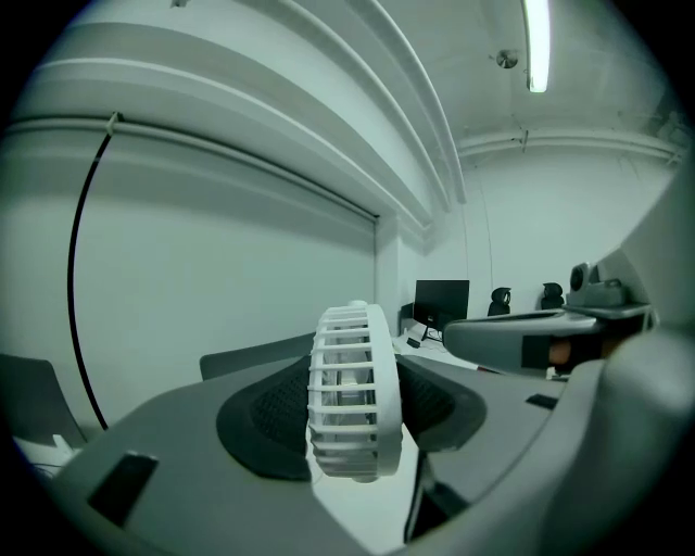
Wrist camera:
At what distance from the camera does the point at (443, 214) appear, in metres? 1.95 m
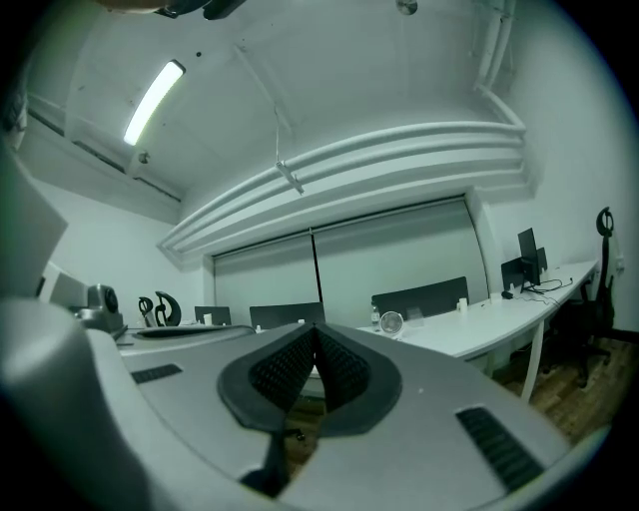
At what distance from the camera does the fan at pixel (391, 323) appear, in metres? 0.81 m
